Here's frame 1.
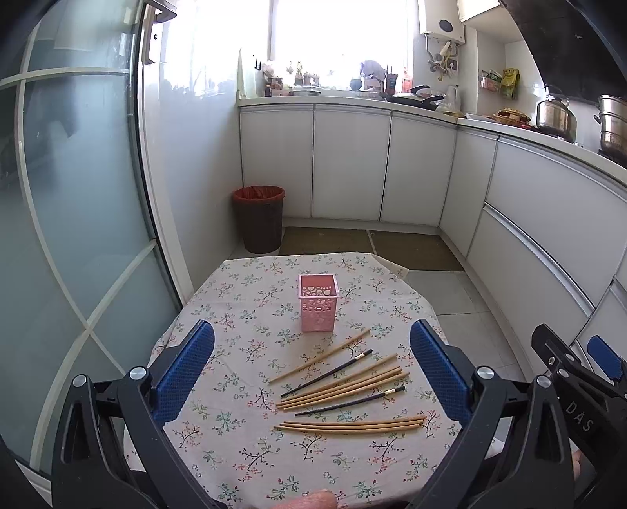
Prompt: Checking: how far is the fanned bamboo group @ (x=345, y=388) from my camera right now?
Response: 37.8 cm

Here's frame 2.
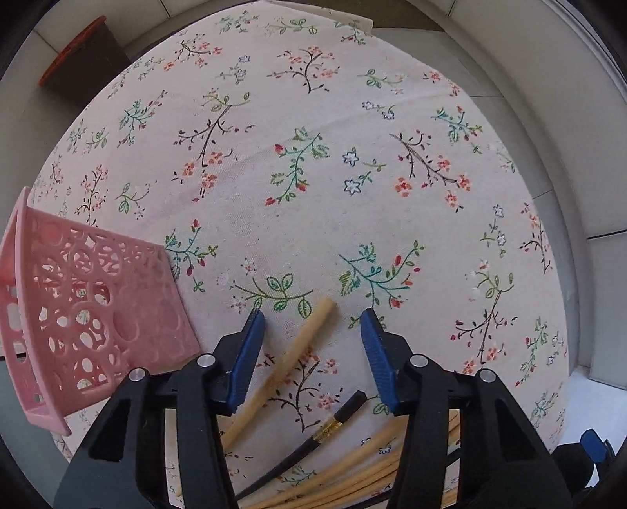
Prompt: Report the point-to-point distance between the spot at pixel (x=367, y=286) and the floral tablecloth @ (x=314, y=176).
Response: 6.7 cm

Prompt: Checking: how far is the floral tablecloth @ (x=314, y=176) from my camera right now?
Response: 13.0 cm

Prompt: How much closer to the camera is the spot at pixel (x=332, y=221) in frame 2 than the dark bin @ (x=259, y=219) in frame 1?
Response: 99.7 cm

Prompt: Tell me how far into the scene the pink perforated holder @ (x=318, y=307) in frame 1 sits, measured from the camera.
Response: 45.7 cm

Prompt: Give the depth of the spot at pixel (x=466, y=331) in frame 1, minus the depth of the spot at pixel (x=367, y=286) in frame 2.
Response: 66.5 cm

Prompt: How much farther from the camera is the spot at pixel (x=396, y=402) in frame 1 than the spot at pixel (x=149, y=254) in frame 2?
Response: 24.1 cm

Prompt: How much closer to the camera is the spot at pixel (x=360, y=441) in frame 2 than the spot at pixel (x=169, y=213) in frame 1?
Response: 36.5 cm

